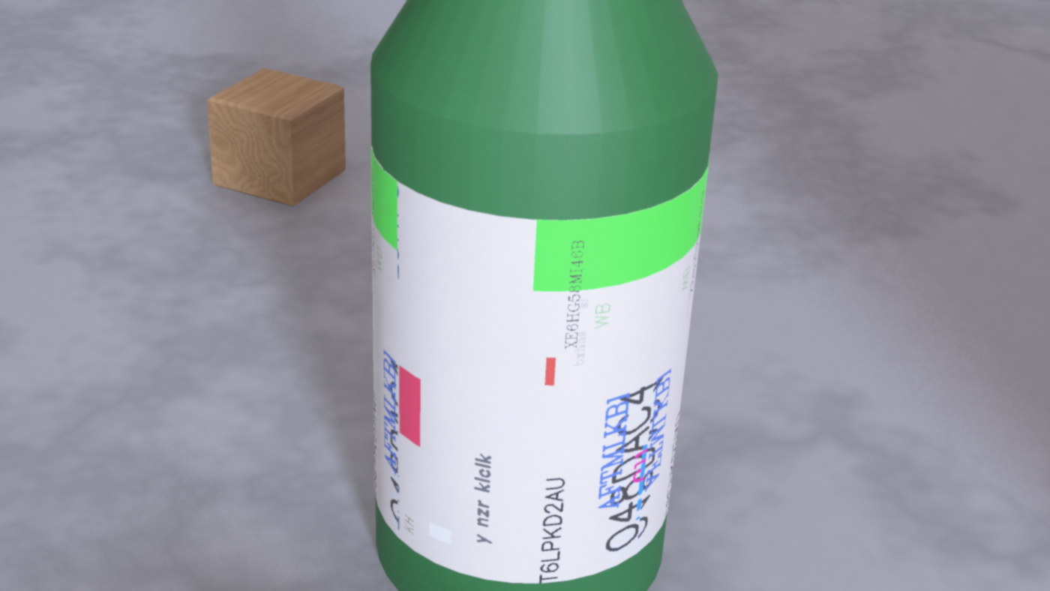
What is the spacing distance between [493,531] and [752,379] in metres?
0.126

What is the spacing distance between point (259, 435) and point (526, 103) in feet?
0.488

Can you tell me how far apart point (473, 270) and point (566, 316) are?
0.019m

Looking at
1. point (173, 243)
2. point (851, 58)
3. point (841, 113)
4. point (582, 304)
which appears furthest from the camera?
point (851, 58)

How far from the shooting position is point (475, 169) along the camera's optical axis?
25.0 cm

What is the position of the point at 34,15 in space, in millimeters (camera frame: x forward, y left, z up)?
(611, 208, 119)

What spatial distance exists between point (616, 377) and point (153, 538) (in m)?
0.119

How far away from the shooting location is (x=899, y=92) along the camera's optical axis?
0.578m

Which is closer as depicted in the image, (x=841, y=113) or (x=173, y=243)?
(x=173, y=243)

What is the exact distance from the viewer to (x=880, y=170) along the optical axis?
512 millimetres

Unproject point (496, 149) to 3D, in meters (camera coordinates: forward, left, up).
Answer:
(0.247, 0.005, 0.025)

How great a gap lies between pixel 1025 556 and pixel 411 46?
0.187 meters

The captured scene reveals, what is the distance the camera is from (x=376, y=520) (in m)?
0.322

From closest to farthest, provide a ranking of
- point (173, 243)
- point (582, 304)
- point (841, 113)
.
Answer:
1. point (582, 304)
2. point (173, 243)
3. point (841, 113)

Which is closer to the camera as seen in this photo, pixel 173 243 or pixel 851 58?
pixel 173 243

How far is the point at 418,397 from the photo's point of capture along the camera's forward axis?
281 mm

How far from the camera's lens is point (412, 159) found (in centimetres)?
25.8

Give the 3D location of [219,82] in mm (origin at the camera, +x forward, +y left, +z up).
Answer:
(556, 118, 82)

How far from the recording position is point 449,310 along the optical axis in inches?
10.50

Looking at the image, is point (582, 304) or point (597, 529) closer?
point (582, 304)

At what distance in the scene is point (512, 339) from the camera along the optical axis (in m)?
0.265

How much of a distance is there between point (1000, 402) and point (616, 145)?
186 millimetres

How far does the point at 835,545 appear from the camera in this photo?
0.332m
